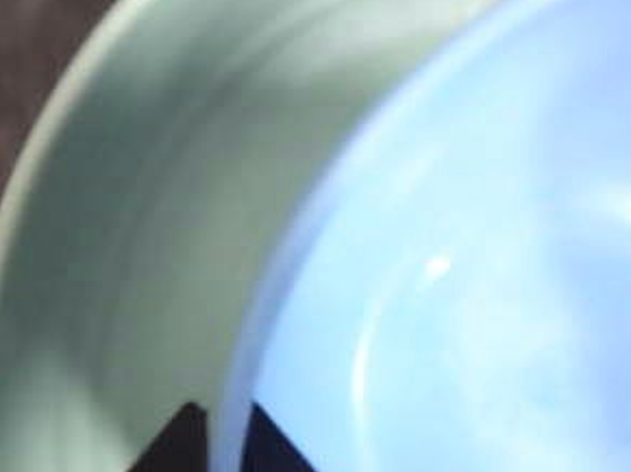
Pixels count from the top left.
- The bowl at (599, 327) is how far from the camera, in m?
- 0.170m
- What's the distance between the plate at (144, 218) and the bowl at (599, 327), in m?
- 0.077m
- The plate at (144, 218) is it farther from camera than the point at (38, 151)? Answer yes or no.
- yes
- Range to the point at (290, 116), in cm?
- 17.1cm
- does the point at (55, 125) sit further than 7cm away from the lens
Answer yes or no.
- yes
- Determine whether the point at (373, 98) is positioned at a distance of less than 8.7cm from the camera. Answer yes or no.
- no
